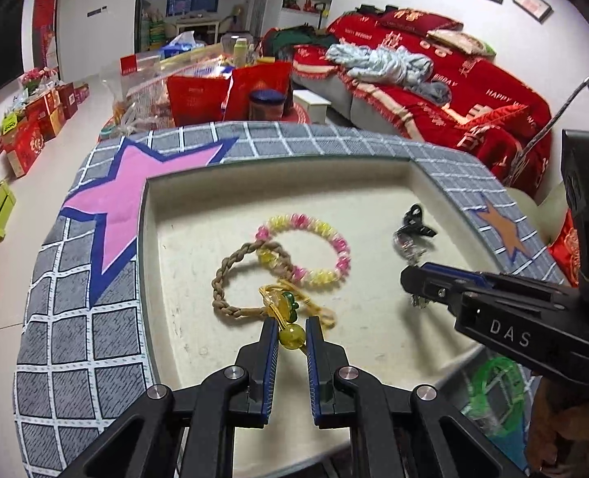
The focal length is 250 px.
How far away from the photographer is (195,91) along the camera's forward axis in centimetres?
49.8

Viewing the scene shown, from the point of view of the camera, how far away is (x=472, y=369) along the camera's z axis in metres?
0.150

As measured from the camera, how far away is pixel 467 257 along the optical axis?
22.6 centimetres

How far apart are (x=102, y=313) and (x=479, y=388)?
288 mm

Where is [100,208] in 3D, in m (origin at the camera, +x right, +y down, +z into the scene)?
(-0.187, -0.034, 0.190)

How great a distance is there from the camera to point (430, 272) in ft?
0.465

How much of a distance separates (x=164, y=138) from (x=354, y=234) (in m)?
0.261

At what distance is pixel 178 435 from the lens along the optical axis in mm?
54

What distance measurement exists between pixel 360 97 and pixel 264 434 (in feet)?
5.054

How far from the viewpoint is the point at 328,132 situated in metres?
0.346

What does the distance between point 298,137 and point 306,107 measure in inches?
53.97

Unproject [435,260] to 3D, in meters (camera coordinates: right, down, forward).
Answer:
(0.136, 0.018, 0.216)

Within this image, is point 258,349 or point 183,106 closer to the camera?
point 258,349

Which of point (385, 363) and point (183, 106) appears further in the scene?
point (183, 106)

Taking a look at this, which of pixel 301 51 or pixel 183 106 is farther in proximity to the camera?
pixel 301 51

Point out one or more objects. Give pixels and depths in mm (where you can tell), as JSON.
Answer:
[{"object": "red sofa", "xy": [453, 82], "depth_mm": 1185}, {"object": "grey checked cloth", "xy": [65, 347]}, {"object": "green bangle", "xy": [498, 393]}, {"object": "braided brown bracelet", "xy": [224, 278]}, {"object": "pink-and-yellow bead bracelet", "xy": [323, 241]}, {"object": "yellow bead", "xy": [292, 333], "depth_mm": 114}]

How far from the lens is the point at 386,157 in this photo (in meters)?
0.264

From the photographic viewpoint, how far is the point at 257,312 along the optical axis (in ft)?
0.497
